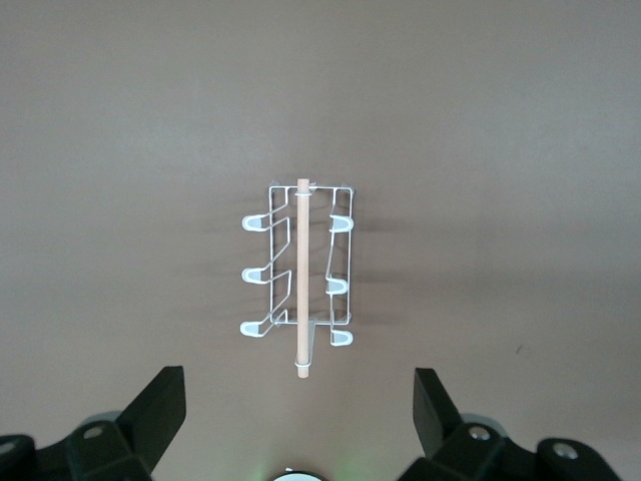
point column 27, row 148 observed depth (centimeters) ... 63.0
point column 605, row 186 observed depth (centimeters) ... 61.3
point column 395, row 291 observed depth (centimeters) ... 65.2
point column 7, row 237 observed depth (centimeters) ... 65.7
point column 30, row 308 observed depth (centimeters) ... 67.7
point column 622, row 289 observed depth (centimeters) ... 64.0
